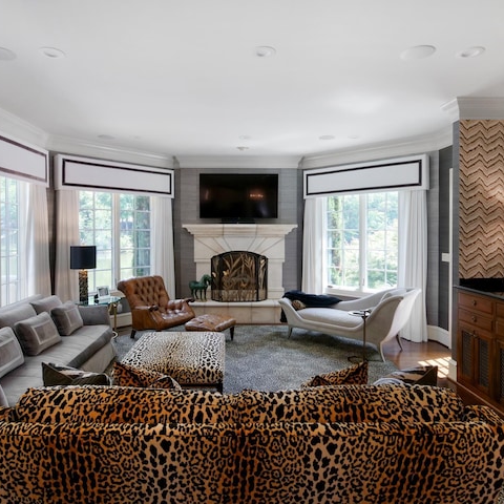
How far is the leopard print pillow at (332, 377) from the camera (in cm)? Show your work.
Opposite edges: (302, 384), (367, 381)
True size ≈ 27.8 cm
Size in the image = sqrt((367 - 302)^2 + (384 - 381)^2) = 65 px
Focal length ≈ 400 px
Distance = focal length * true size / size in the image = 400 * 27.8 / 65 = 171.1 cm
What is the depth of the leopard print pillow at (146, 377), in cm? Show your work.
Opposite edges: (111, 372), (180, 386)
True size ≈ 30.7 cm
Size in the image = sqrt((180 - 111)^2 + (386 - 372)^2) = 70 px
Distance = focal length * true size / size in the image = 400 * 30.7 / 70 = 175.4 cm
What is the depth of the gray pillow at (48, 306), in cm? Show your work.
Opposite edges: (33, 308), (60, 300)
True size ≈ 28.5 cm
Size in the image = sqrt((60 - 33)^2 + (308 - 300)^2) = 28 px
Distance = focal length * true size / size in the image = 400 * 28.5 / 28 = 407.1 cm
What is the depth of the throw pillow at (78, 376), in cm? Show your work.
Opposite edges: (41, 376), (108, 376)
True size ≈ 30.5 cm
Size in the image = 108 - 41 = 67 px
Distance = focal length * true size / size in the image = 400 * 30.5 / 67 = 182.1 cm
